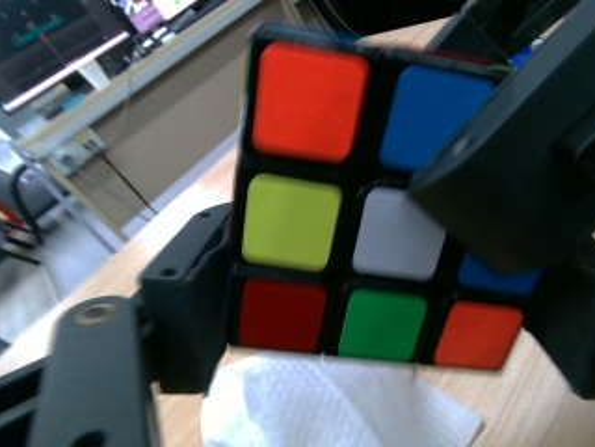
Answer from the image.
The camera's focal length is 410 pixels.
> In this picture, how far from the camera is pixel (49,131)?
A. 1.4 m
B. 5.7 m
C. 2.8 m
A
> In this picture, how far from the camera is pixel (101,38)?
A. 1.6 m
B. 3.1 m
A
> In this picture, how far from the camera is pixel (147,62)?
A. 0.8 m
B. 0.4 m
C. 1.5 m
C
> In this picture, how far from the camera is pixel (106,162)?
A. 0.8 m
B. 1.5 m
B
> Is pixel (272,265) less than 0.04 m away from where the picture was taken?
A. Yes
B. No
B
